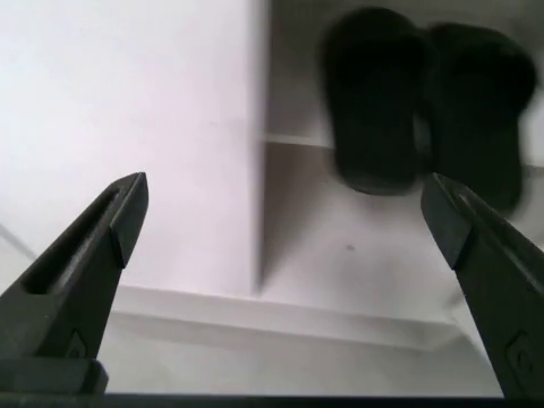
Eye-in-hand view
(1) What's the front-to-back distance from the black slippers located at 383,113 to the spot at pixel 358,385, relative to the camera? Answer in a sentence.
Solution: With the black slippers located at 383,113 set to zero depth, the spot at pixel 358,385 sits at 219 mm.
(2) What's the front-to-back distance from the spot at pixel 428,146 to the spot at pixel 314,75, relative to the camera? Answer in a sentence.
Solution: With the spot at pixel 428,146 set to zero depth, the spot at pixel 314,75 sits at 86 mm.
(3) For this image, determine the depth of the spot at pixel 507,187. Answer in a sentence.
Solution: In camera coordinates, the spot at pixel 507,187 has a depth of 297 mm.
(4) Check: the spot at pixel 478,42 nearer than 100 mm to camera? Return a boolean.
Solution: false
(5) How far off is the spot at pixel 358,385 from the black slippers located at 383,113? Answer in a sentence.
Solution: The vector from the black slippers located at 383,113 to the spot at pixel 358,385 has a length of 411 mm.
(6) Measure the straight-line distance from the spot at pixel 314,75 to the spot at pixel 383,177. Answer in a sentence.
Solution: The segment joining the spot at pixel 314,75 and the spot at pixel 383,177 has a length of 159 mm.
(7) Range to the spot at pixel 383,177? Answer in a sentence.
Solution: The spot at pixel 383,177 has a depth from the camera of 303 mm.
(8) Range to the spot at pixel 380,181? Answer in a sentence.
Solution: The distance between the lens and the spot at pixel 380,181 is 303 mm.
